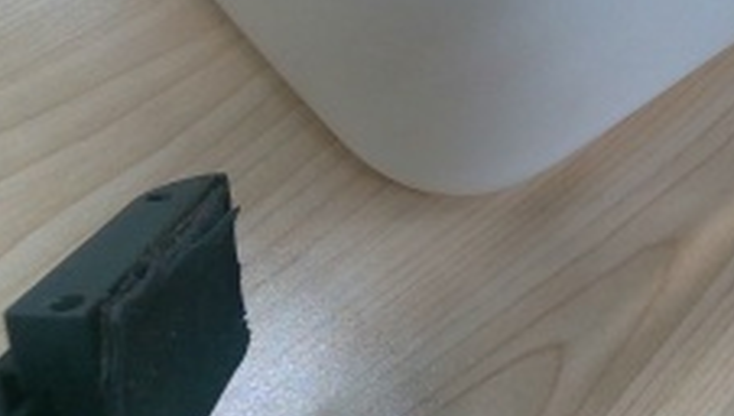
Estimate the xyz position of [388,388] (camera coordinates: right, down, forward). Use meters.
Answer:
(0.005, 0.038, 0.147)

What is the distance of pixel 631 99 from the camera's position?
0.16 meters

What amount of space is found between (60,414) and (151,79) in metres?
0.12

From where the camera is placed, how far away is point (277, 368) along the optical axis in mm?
149

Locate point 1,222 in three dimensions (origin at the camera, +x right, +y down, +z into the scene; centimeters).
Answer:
(-8.0, 0.3, 16.7)

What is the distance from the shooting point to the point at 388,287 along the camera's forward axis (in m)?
0.16

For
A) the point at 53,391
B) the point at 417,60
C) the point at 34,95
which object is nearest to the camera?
the point at 53,391

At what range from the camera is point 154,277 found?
0.08 metres

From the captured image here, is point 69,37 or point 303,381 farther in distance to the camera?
point 69,37

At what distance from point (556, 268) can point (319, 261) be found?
54mm

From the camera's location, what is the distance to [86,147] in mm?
175

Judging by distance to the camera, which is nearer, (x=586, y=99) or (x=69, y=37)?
(x=586, y=99)

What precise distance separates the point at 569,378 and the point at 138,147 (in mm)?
114

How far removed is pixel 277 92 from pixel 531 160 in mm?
68

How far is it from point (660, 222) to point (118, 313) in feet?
0.43

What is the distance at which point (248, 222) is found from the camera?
0.17 metres

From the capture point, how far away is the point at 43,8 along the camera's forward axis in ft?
0.64

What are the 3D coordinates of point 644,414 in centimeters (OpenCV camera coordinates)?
(5.9, 4.4, 14.2)

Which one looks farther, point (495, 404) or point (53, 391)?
point (495, 404)

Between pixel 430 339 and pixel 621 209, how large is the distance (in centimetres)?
5.7

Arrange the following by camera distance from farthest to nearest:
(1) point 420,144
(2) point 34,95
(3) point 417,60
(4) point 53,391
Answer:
(2) point 34,95 → (1) point 420,144 → (3) point 417,60 → (4) point 53,391

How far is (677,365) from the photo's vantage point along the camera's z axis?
147 mm

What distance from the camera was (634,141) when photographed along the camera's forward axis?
17.4 cm
